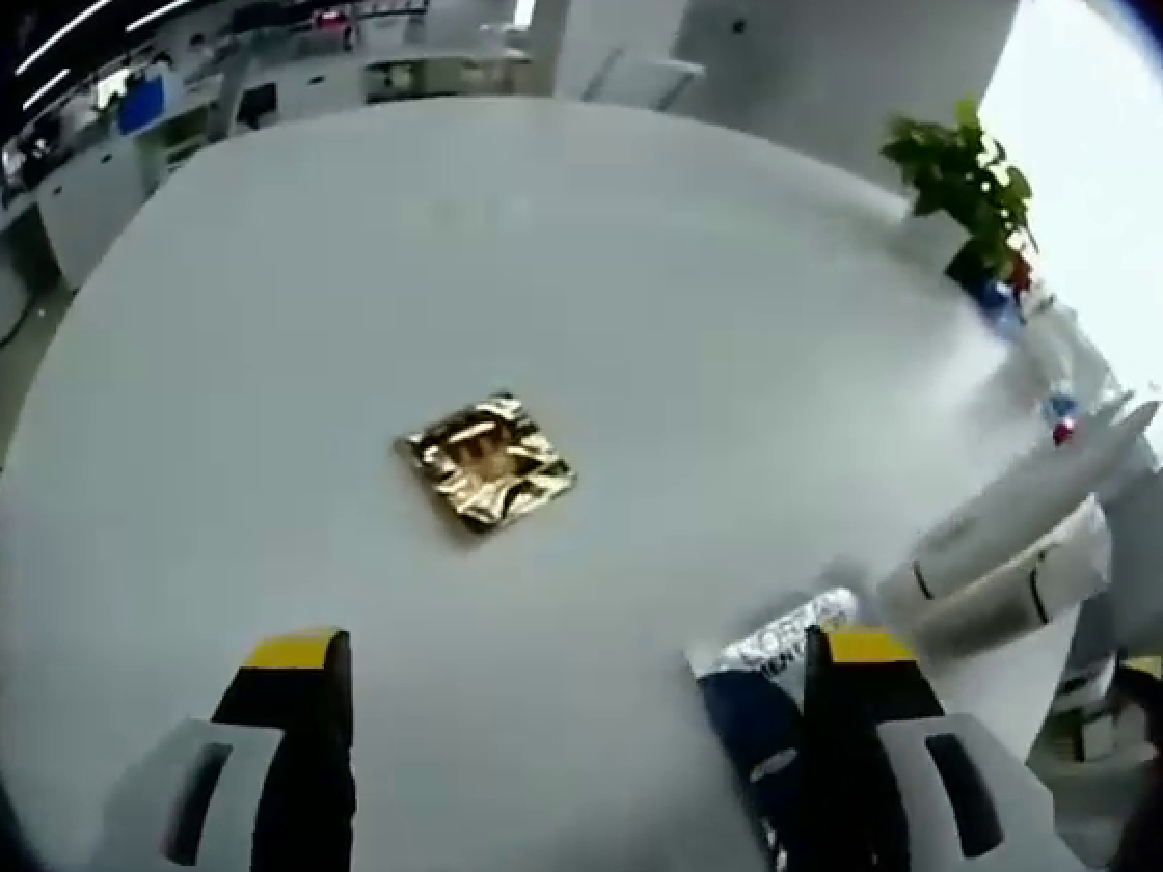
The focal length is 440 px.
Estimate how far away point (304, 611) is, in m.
0.15
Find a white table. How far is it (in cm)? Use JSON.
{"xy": [690, 351], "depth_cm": 26.8}
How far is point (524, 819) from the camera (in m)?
0.12
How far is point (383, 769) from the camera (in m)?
0.12
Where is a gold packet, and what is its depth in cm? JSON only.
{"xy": [489, 464], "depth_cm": 19.8}
